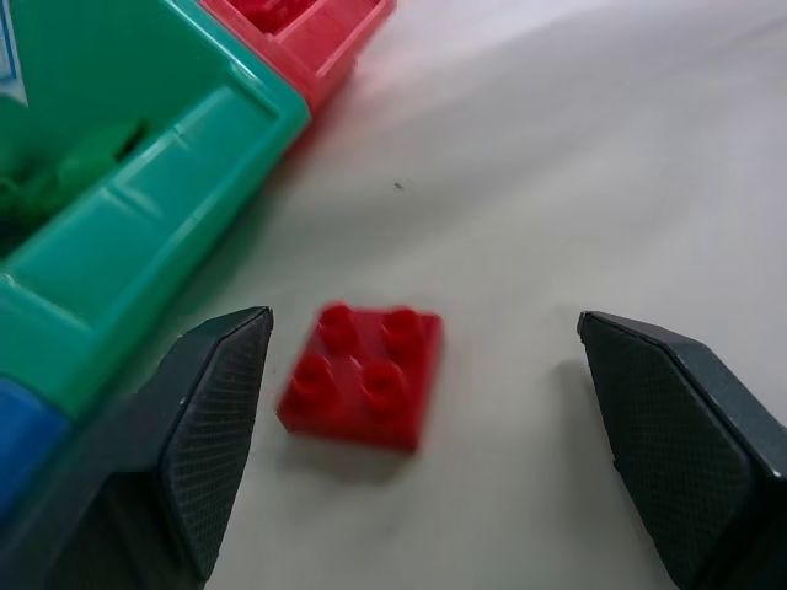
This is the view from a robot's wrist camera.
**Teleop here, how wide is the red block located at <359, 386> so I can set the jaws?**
3.1 cm

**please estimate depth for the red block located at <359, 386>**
10.5 cm

